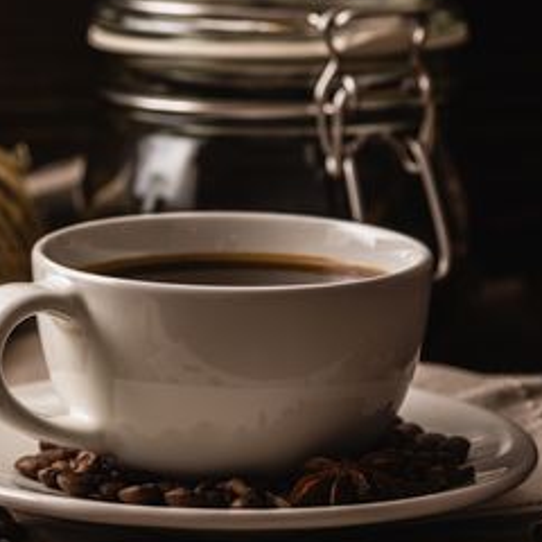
[INFO] the glass jar depth from viewpoint: 92 cm
[INFO] the glass jar at pixel (276, 98) ↔ the white saucer at pixel (1, 446) distance: 19 cm
[INFO] the white coffee cup z-depth: 73 cm
